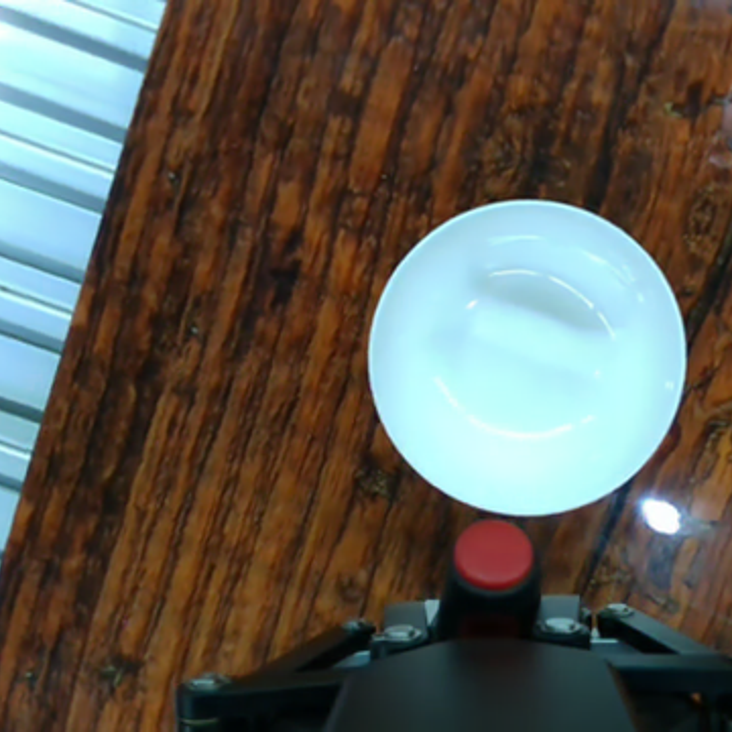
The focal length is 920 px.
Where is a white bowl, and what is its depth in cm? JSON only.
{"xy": [529, 334], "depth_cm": 50.9}
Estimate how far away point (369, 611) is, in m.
0.521
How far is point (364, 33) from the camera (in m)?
0.509
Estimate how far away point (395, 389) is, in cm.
46.1
